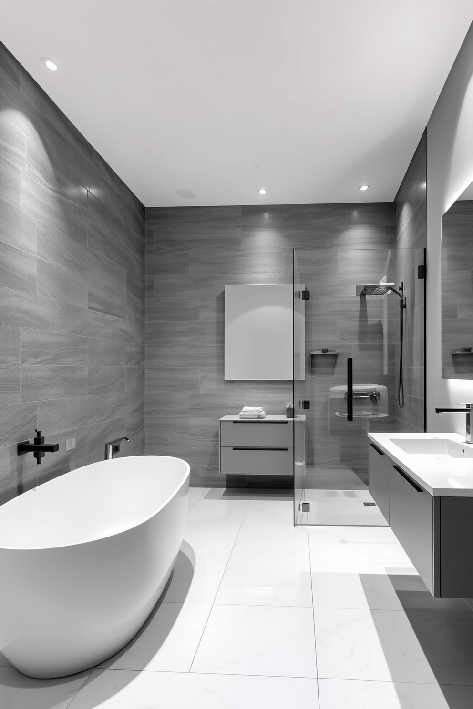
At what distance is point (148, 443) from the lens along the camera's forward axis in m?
4.73

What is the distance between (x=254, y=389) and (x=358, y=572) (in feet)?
7.19

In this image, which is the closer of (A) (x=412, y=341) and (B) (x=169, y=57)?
(B) (x=169, y=57)

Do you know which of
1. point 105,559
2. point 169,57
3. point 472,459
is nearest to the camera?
point 105,559

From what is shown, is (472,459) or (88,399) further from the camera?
(88,399)

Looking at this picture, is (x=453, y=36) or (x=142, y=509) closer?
(x=453, y=36)

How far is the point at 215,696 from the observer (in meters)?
1.70

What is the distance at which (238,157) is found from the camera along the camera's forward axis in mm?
3643

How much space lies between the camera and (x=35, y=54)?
2.47 meters

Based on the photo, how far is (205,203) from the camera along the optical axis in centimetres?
465

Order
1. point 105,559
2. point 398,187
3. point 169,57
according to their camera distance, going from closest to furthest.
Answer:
point 105,559
point 169,57
point 398,187

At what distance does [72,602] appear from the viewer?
5.29ft

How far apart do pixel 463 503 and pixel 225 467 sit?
2.90 m

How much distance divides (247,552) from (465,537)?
1802 mm

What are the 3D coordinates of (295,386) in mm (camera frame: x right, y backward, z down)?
(451, -3545, 243)

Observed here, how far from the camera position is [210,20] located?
226 cm

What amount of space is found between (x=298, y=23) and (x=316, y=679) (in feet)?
9.61

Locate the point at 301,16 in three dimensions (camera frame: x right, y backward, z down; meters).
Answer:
(0.31, -2.23, -1.63)

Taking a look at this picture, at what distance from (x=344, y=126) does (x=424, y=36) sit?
33.7 inches

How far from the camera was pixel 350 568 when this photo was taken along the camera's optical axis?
2779 millimetres

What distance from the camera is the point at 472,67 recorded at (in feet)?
7.61

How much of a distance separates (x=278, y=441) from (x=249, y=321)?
1.22 m

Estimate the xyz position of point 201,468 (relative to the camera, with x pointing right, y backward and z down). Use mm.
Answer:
(-351, -4699, 1160)
